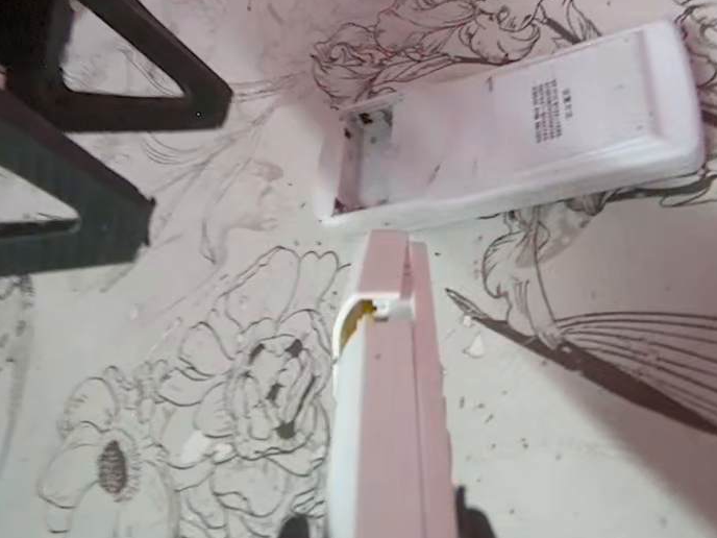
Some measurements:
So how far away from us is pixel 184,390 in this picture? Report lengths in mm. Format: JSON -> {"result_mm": 304}
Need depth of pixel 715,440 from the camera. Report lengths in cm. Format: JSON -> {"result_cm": 19.6}
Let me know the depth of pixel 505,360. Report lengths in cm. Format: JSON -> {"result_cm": 23.6}
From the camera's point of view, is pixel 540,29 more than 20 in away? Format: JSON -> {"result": false}
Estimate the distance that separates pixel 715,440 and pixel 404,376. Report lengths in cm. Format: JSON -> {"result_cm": 12.7}
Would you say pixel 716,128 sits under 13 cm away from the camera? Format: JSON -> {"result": false}
